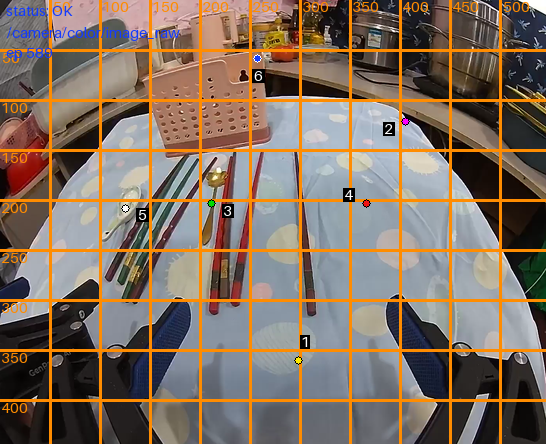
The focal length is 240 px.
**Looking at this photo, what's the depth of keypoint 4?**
26.0 cm

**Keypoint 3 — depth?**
28.7 cm

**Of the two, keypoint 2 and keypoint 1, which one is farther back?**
keypoint 2

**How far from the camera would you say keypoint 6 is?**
32.7 cm

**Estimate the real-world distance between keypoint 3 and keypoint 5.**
13.7 cm

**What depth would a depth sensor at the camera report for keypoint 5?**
30.0 cm

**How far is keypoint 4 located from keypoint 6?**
28.5 cm

